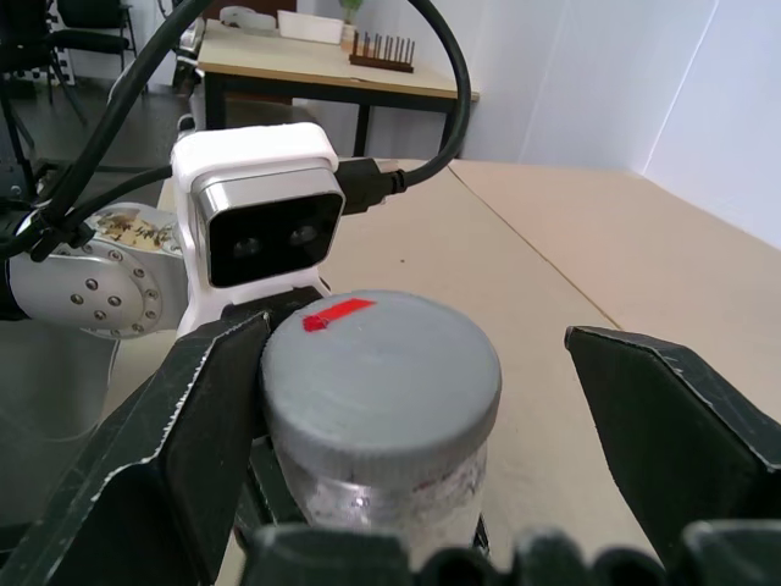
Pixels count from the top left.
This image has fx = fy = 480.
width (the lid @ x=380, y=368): 4.3 cm.
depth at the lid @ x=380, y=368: 8.9 cm.
